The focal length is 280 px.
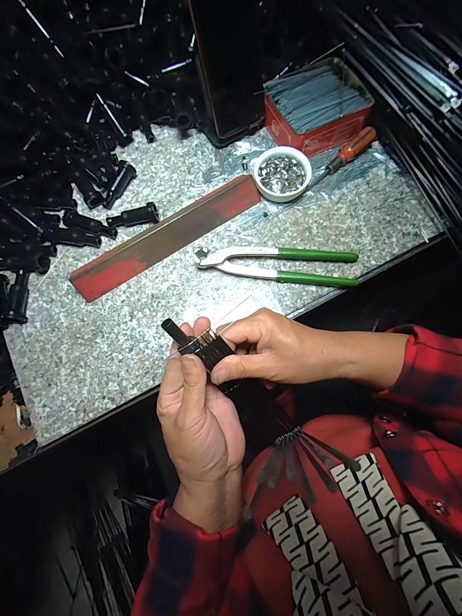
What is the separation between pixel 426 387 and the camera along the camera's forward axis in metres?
0.261

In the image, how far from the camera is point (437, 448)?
0.729ft

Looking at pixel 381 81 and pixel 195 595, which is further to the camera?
pixel 381 81

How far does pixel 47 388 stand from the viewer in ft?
1.047

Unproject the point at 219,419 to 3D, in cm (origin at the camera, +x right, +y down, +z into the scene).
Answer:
(-1.1, 10.2, 25.4)

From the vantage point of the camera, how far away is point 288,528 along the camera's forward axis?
0.739ft

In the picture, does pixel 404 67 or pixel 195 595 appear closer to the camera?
pixel 195 595

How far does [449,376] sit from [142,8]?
57.5cm

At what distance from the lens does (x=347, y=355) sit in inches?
9.78

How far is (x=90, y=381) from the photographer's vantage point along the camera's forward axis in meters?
0.320

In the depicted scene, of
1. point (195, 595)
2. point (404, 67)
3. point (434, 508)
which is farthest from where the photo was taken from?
point (404, 67)

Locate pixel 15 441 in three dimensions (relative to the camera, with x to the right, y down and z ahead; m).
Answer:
(-0.257, 0.160, 0.330)

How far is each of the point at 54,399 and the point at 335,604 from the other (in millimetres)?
312

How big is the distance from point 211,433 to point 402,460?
15.8 centimetres

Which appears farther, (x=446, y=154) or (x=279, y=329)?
(x=446, y=154)

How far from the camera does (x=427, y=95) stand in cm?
31.8

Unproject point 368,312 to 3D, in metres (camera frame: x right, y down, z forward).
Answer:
(0.447, 0.015, 0.895)

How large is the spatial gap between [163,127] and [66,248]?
0.765ft

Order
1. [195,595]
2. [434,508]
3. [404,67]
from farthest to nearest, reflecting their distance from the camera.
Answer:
[404,67]
[195,595]
[434,508]

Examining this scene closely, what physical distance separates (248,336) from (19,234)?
32.3 centimetres

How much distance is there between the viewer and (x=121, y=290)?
0.349 metres

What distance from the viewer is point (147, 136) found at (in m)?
0.405

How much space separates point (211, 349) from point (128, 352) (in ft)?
0.457
